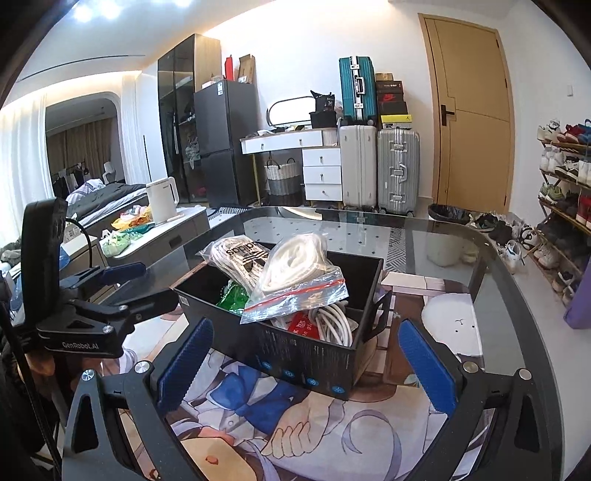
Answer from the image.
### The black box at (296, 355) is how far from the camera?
About 0.15 meters.

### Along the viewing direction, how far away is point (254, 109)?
About 2.14 meters.

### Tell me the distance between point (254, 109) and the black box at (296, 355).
About 2.71 meters.

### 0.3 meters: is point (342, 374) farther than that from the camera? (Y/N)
N.

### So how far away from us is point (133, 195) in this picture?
About 1.48 meters.

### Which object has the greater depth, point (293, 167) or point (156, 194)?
Point (293, 167).

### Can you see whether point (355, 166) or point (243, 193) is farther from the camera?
Point (243, 193).

